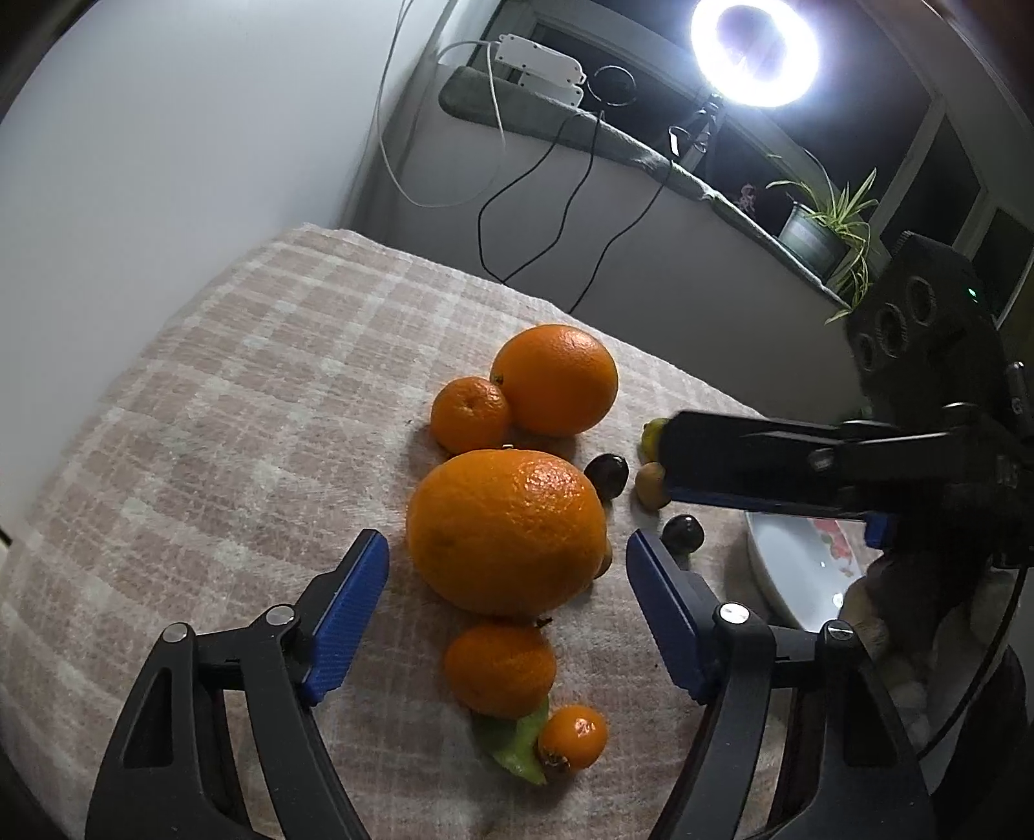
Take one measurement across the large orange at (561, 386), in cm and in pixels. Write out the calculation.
Real size ≈ 6.3 cm
Endpoints: (530, 328), (585, 430)
Size in pixels = sqrt((585 - 530)^2 + (430 - 328)^2) = 116 px
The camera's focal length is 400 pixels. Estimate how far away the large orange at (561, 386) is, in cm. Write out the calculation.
Depth = focal length * real size / size in pixels = 400 * 6.3 / 116 = 21.7 cm
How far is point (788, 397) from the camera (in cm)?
75.3
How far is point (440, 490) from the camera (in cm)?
12.2
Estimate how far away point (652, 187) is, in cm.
48.4
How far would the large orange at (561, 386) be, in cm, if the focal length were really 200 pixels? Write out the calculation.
Depth = focal length * real size / size in pixels = 200 * 6.3 / 116 = 10.9 cm
